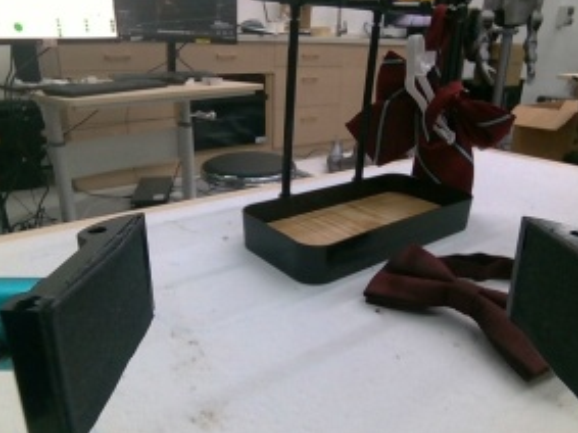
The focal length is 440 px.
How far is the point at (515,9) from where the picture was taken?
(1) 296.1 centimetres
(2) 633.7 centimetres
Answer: (1) 296.1 centimetres
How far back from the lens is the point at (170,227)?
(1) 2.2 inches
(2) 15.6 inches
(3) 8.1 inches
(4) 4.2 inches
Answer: (2) 15.6 inches
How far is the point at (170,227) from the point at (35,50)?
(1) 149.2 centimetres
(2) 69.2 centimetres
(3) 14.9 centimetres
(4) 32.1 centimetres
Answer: (1) 149.2 centimetres
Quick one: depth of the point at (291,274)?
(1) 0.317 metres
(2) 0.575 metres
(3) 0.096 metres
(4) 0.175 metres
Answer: (1) 0.317 metres
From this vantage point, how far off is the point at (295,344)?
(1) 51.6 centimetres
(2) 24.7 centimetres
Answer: (2) 24.7 centimetres
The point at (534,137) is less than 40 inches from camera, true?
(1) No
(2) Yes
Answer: (1) No
